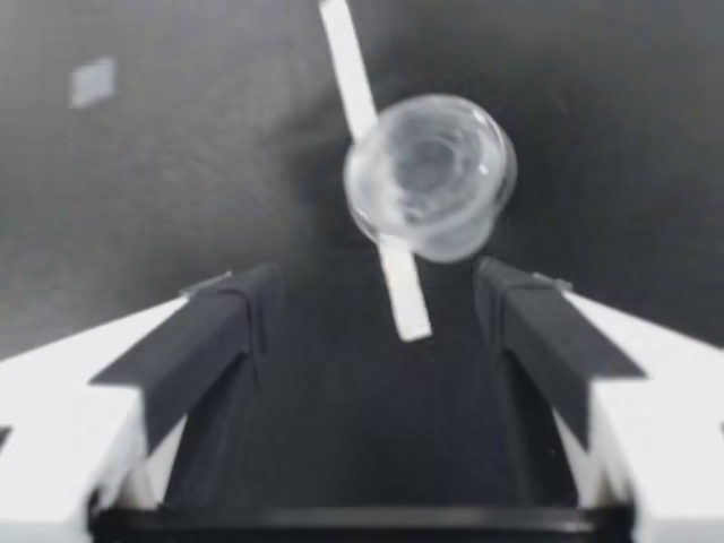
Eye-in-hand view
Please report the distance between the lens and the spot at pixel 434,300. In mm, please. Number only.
215
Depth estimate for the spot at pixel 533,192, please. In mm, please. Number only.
222
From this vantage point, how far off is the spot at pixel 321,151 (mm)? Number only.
256
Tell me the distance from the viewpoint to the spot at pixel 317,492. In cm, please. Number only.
20.0
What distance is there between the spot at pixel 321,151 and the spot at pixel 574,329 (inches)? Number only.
7.3
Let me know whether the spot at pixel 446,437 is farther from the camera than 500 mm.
no
